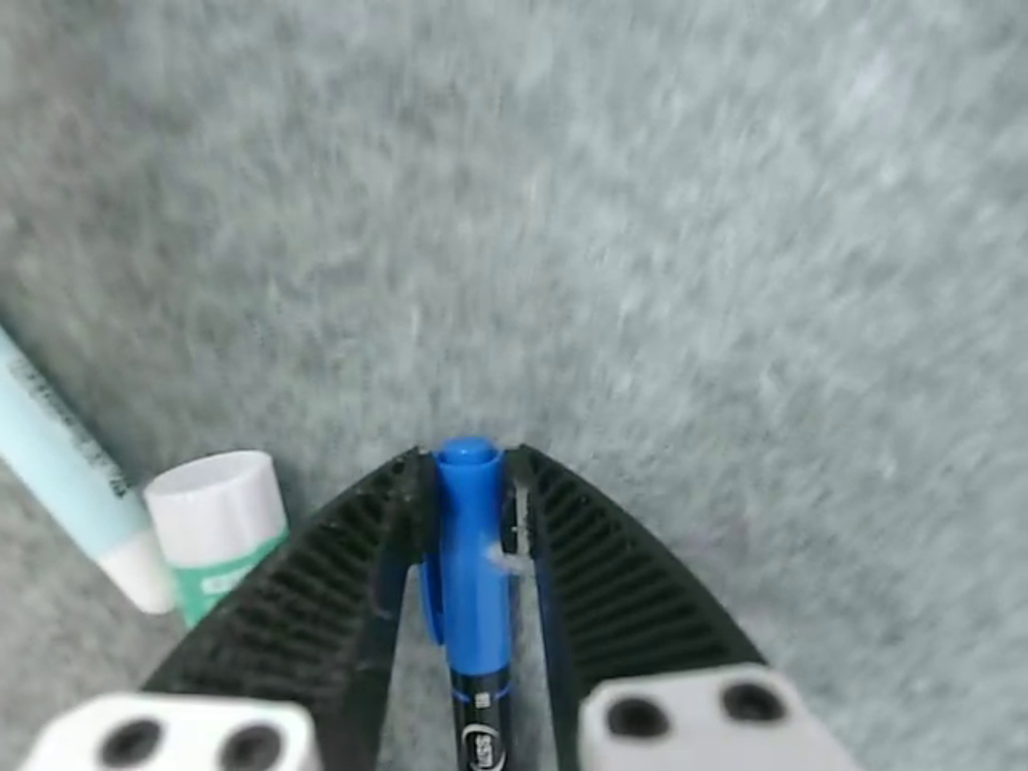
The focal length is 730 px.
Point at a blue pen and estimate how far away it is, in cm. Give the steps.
Position in the image: (466, 587)
Edges: (425, 607), (508, 602)
Apparent size = sqrt((508 - 425)^2 + (607 - 602)^2) = 83 px
Actual size ≈ 1.5 cm
Depth = focal length * actual size / apparent size = 730 * 1.5 / 83 = 13.2 cm
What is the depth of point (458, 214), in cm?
11.9
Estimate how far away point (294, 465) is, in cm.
13.0
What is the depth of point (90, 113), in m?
0.117
